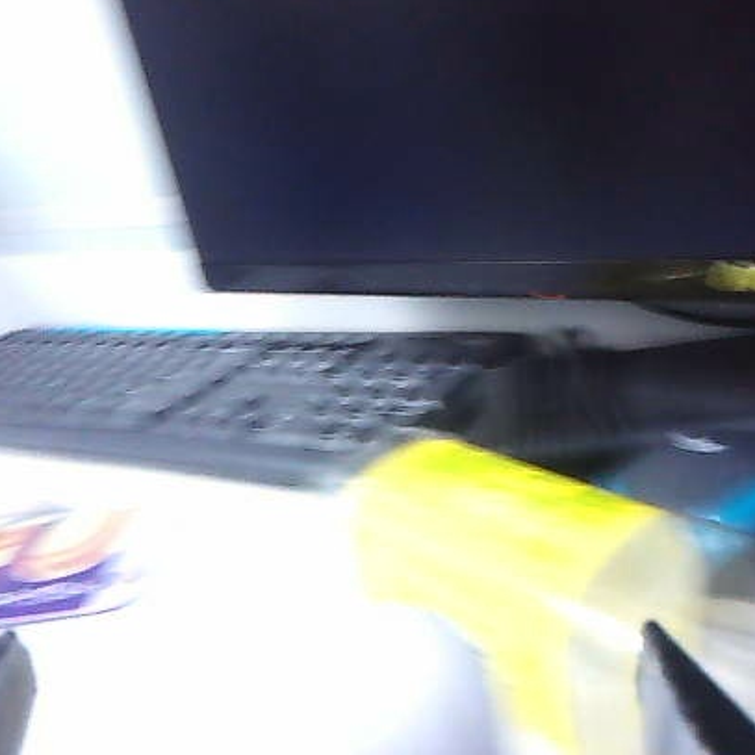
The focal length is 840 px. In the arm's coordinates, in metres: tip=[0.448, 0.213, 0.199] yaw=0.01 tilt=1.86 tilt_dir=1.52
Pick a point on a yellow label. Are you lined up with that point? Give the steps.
Yellow label: at (475, 537)
Where the gripper would land, going straight down: below the picture
Gap right in the picture: about 0.013 m
Gap up in the picture: about 0.121 m
Picture right, in the arm's axes = (cos(yaw), sin(yaw)) = (cos(0.01), sin(0.01)) = (1.000, 0.010)
Picture up, in the arm's axes = (-sin(yaw), cos(yaw)) = (-0.010, 1.000)
Move = gap right * picture right + gap up * picture up = 0.013 * (1.000, 0.010) + 0.121 * (-0.010, 1.000) = (0.012, 0.121) m
New position = tip + move = (0.448, 0.213) + (0.012, 0.121) = (0.460, 0.334) m
Distance to move = sqrt(0.012^2 + 0.121^2) = 0.122 m
Lined up (within 0.02 m)? 0.122 >= 0.02, so no
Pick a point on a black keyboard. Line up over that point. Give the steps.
Black keyboard: at (266, 407)
Where the gripper would land, going straight down: below the picture
Gap right in the picture: about -0.083 m
Gap up in the picture: about 0.299 m
Picture right, in the arm's axes = (cos(yaw), sin(yaw)) = (cos(0.01), sin(0.01)) = (1.000, 0.010)
Picture up, in the arm's axes = (-sin(yaw), cos(yaw)) = (-0.010, 1.000)
Move = gap right * picture right + gap up * picture up = -0.083 * (1.000, 0.010) + 0.299 * (-0.010, 1.000) = (-0.086, 0.298) m
New position = tip + move = (0.448, 0.213) + (-0.086, 0.298) = (0.362, 0.511) m
Distance to move = sqrt((-0.086)^2 + 0.298^2) = 0.310 m
Lined up to begin with (within 0.02 m)? 0.310 >= 0.02, so no
